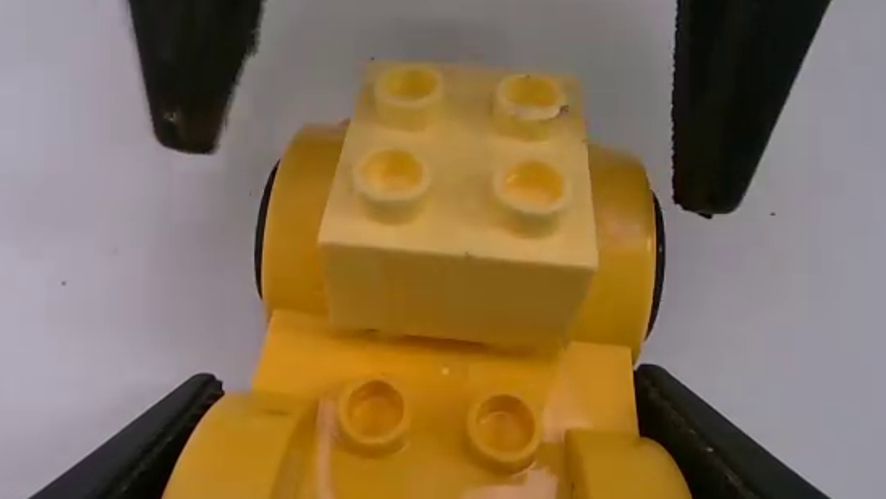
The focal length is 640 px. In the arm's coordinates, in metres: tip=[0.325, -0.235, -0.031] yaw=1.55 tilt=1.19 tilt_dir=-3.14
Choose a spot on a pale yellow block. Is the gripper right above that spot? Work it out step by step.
Pale yellow block: pixel (455, 208)
Spot straight below the gripper: (423, 405)
Error right in the picture: about 0.006 m
Error up in the picture: about 0.010 m
Picture right, in the arm's axes = (cos(yaw), sin(yaw)) = (cos(1.55), sin(1.55)) = (0.021, 1.000)
Picture up, in the arm's axes = (-sin(yaw), cos(yaw)) = (-1.000, 0.021)
Move = error right * picture right + error up * picture up = 0.006 * (0.021, 1.000) + 0.010 * (-1.000, 0.021) = (-0.010, 0.006) m
Goal = tip + move = (0.325, -0.235) + (-0.010, 0.006) = (0.315, -0.229) m
Distance to move = sqrt((-0.010)^2 + 0.006^2) = 0.012 m
Lined up (within 0.02 m)? 0.012 < 0.02, so yes
